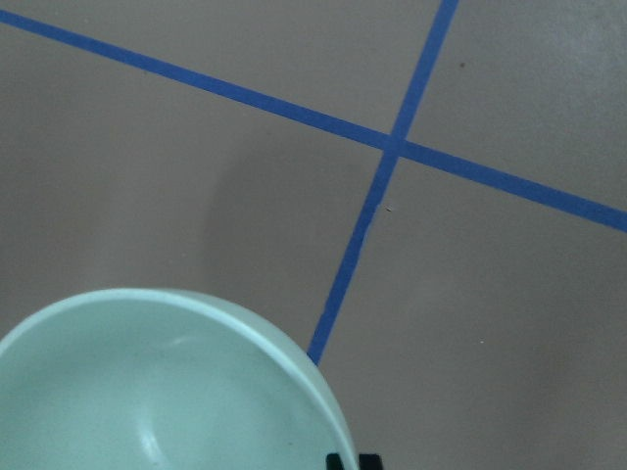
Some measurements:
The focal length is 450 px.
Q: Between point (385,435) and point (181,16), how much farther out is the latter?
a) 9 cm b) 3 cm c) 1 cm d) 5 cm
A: d)
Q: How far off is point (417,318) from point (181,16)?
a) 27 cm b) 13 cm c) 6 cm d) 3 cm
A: a)
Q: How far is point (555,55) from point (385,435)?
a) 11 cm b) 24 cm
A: b)
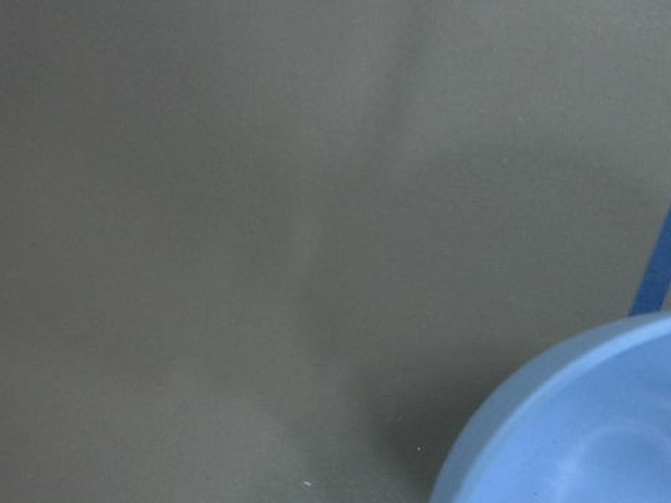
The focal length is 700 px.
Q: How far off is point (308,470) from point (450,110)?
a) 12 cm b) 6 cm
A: a)
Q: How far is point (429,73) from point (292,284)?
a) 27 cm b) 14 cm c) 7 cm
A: c)
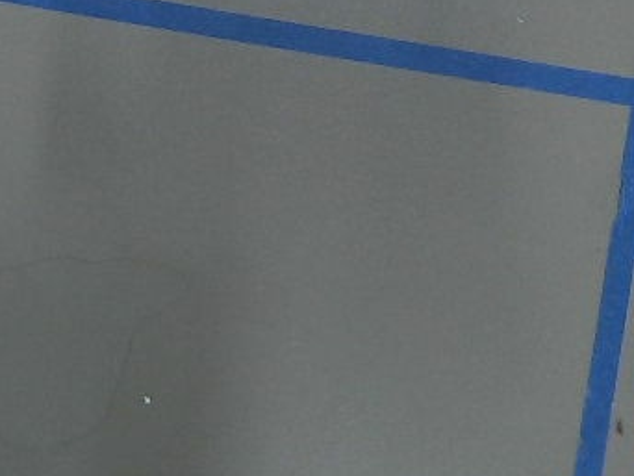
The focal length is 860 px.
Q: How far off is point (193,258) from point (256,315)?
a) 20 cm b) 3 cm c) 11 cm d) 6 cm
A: b)
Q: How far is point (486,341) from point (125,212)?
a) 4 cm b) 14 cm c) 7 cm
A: b)
